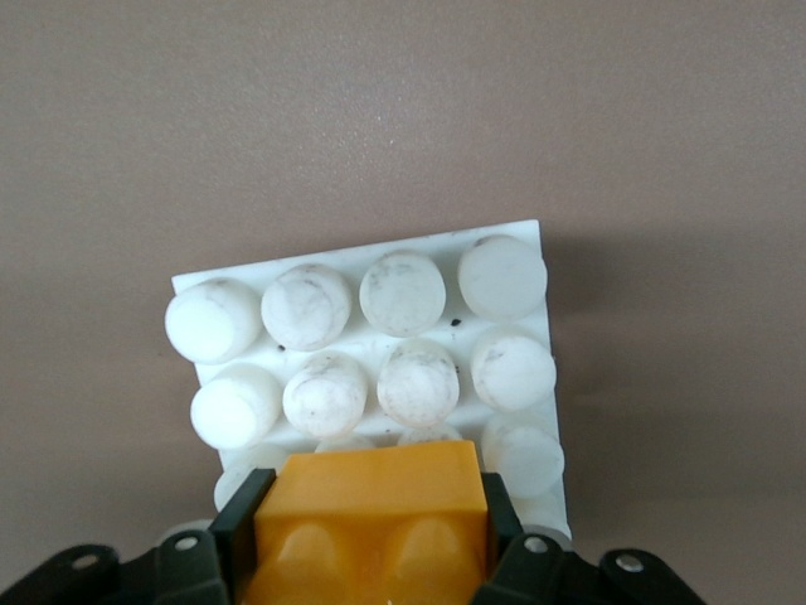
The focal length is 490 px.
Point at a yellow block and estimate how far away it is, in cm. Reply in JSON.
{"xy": [373, 517], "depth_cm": 12.2}
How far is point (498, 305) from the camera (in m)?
0.15
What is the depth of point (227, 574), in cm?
11.4
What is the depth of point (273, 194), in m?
0.17
